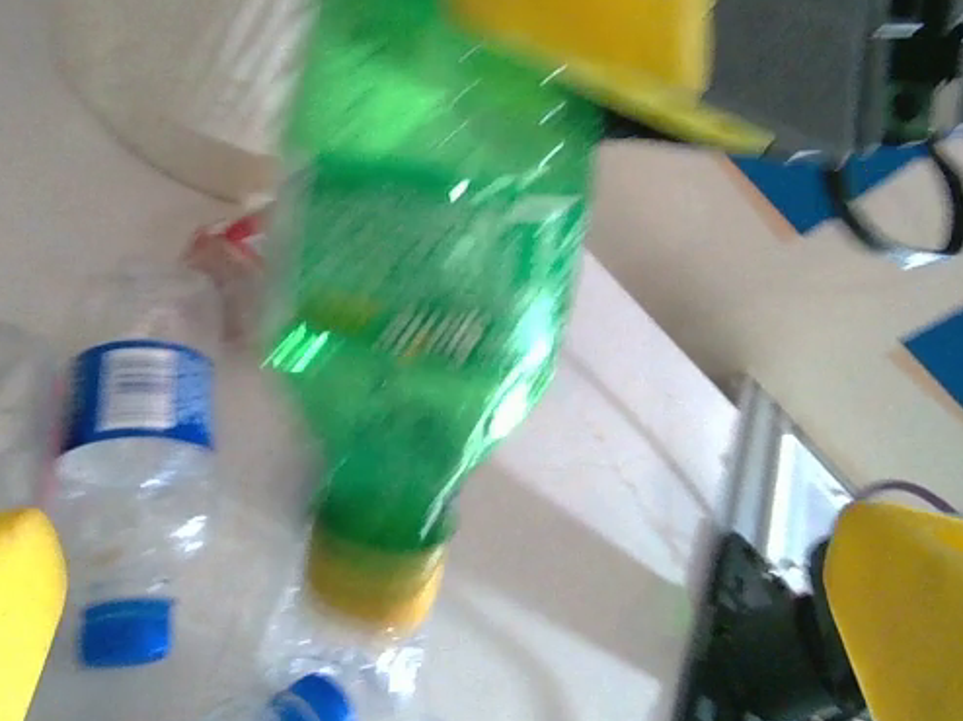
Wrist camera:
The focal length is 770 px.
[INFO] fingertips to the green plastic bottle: Left 0.00 metres, up 0.03 metres and forward 0.04 metres.
